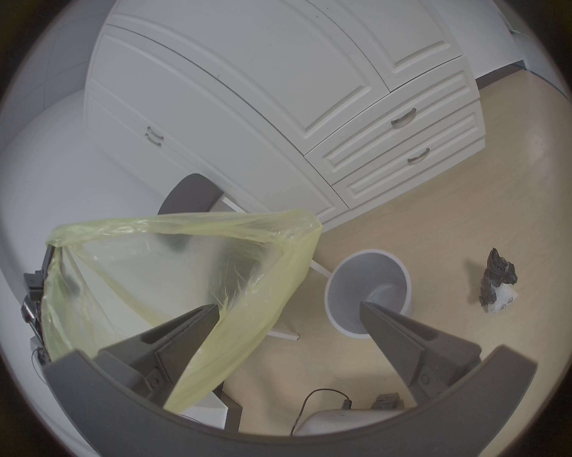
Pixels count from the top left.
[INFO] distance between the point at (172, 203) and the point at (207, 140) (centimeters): 33.2
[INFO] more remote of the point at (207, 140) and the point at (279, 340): point at (279, 340)
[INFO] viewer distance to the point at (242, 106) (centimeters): 45.5
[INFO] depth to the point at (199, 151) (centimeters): 60.1
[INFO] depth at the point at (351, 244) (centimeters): 73.2
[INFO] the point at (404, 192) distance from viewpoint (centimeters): 62.6
